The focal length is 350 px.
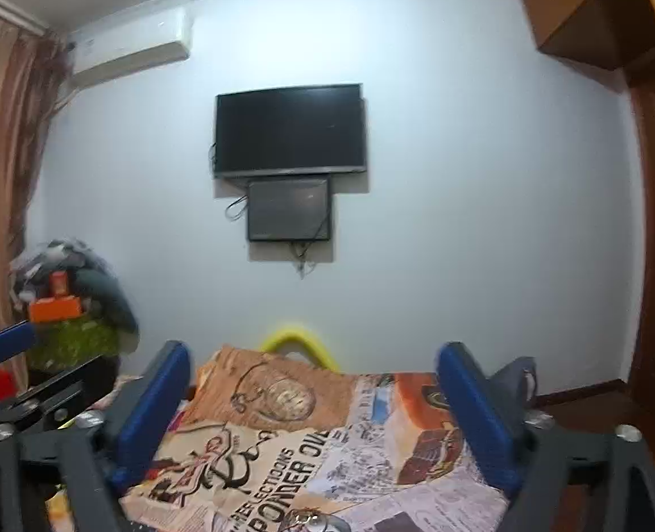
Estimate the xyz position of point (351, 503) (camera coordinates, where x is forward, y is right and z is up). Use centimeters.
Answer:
(46.6, 4.2, -37.9)

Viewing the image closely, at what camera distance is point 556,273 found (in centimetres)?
159.6

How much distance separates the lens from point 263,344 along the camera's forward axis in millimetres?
1722

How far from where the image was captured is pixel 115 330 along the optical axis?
171.5cm

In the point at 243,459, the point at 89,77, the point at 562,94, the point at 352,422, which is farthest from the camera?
the point at 89,77

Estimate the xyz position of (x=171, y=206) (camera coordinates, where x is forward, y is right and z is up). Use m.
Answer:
(1.708, -0.821, 0.311)

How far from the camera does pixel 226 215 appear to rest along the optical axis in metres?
1.692

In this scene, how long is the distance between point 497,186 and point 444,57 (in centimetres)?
73.7

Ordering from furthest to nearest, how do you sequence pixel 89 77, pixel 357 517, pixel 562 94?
pixel 89 77, pixel 562 94, pixel 357 517

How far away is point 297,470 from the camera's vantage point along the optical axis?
545mm

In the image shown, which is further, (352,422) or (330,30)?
(330,30)

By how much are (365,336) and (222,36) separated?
5.939 ft

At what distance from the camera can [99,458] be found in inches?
2.63

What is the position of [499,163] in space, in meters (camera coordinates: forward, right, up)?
(1.573, 0.875, 0.509)

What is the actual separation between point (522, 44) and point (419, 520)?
7.238 ft

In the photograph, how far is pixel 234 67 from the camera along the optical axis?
1.624 m

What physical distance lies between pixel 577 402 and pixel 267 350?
1.884 m

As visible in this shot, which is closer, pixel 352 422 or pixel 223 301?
pixel 352 422

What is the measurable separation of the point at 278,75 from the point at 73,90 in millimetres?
1496

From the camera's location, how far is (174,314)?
175.0 cm

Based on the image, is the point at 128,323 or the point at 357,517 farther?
the point at 128,323

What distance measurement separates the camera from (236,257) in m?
1.704

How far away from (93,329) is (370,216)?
1541 mm
